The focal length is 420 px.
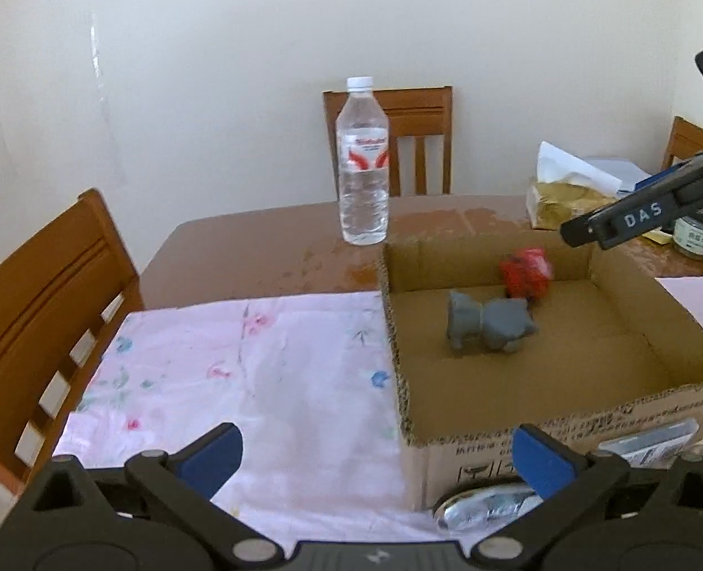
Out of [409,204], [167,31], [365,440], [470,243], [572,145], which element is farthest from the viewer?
[572,145]

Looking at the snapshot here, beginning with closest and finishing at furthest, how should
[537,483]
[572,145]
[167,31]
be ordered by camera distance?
1. [537,483]
2. [167,31]
3. [572,145]

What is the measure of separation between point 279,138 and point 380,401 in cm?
110.1

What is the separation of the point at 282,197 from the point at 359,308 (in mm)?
994

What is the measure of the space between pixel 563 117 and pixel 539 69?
19.3 centimetres

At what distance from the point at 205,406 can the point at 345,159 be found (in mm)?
332

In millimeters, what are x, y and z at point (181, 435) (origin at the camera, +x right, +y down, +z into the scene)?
(-138, 116, 299)

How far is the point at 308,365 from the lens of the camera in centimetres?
36.0

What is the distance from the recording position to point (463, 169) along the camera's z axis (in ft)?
4.314

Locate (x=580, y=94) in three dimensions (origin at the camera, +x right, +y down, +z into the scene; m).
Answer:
(0.761, -0.677, 1.167)

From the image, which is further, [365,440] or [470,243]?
[470,243]

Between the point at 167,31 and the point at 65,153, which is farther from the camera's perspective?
the point at 65,153

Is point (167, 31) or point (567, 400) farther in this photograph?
point (167, 31)

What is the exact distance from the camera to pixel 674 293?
0.409 metres

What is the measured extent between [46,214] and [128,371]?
1383 mm

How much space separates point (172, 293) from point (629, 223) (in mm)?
487

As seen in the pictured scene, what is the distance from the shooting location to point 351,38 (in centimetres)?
108.5

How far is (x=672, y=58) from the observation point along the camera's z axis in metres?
1.046

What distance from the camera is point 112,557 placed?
0.156 feet

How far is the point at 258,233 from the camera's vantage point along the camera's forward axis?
0.621 meters

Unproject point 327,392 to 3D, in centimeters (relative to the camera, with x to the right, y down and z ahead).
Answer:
(-2.0, 8.7, 33.1)

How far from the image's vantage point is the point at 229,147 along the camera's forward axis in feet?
4.069

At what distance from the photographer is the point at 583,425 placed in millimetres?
196
